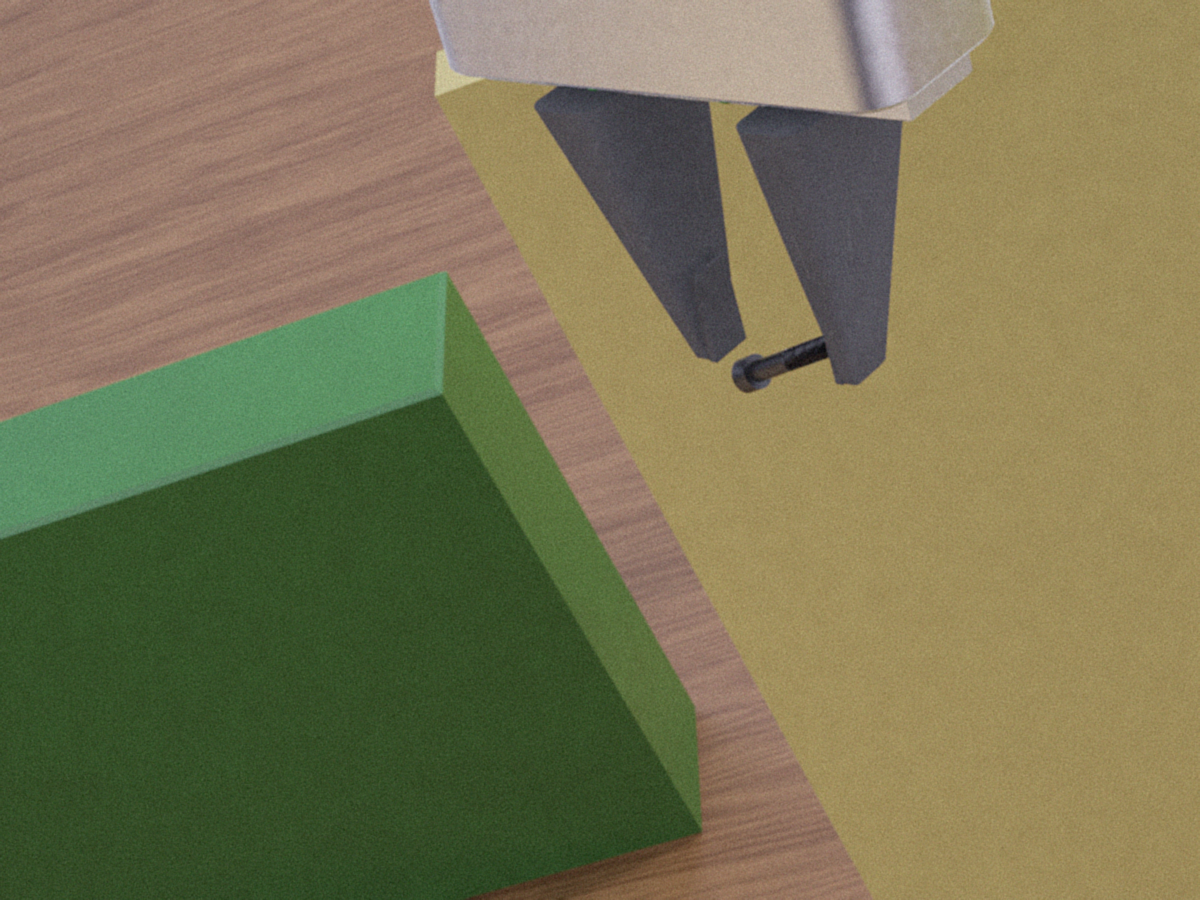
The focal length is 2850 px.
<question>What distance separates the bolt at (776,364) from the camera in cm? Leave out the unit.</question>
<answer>60</answer>
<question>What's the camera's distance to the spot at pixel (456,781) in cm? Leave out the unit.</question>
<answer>211</answer>
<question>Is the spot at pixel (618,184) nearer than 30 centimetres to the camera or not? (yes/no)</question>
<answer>no</answer>
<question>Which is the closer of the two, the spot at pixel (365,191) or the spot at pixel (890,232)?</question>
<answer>spot at pixel (890,232)</answer>
